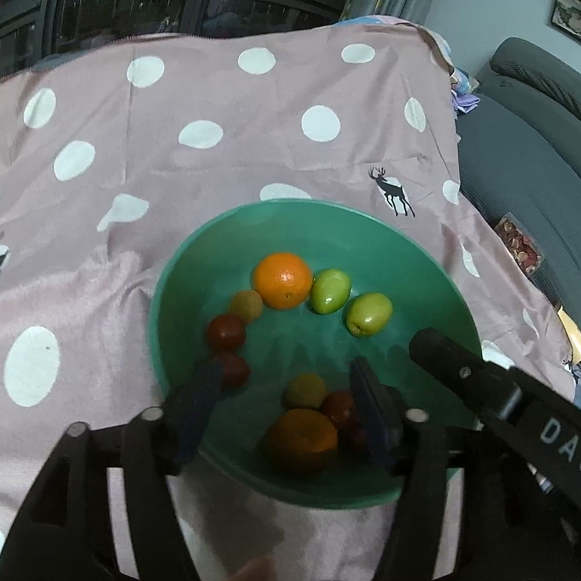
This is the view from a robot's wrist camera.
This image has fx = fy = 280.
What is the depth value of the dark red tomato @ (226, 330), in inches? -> It's about 7.3 inches away.
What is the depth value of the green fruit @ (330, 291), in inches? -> It's about 8.7 inches away.
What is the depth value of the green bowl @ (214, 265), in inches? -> It's about 7.3 inches away.
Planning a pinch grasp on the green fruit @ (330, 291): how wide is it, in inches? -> Roughly 1.3 inches.
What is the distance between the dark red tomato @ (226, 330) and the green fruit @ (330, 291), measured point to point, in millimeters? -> It's about 89 millimeters.
